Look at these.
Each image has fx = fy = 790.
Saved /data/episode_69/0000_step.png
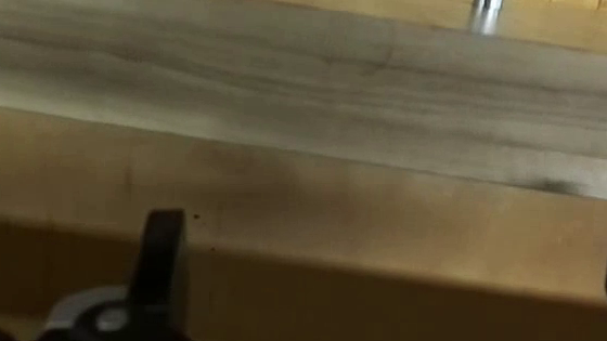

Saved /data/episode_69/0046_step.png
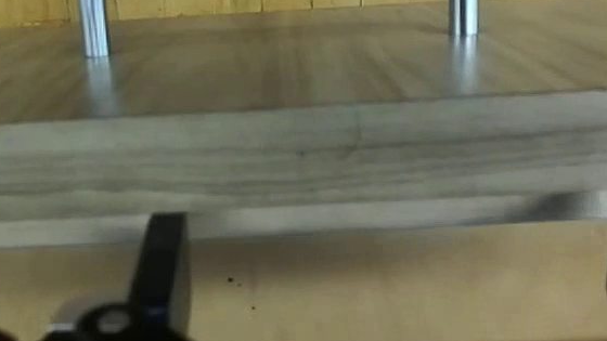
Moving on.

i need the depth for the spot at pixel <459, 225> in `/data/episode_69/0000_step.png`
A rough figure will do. About 275mm
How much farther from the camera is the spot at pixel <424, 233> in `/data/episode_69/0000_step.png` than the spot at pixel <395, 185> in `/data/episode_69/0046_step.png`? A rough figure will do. 118mm
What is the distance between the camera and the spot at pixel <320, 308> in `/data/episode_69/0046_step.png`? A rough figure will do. About 281mm
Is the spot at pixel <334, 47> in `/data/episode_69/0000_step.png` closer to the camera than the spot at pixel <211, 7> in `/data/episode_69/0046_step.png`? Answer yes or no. Yes
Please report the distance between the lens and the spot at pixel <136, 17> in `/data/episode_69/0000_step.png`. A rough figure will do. About 147mm
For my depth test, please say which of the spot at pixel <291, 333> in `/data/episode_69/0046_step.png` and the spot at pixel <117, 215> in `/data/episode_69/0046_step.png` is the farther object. The spot at pixel <291, 333> in `/data/episode_69/0046_step.png`
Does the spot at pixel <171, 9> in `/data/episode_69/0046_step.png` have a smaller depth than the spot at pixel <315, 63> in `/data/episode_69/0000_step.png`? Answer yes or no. No
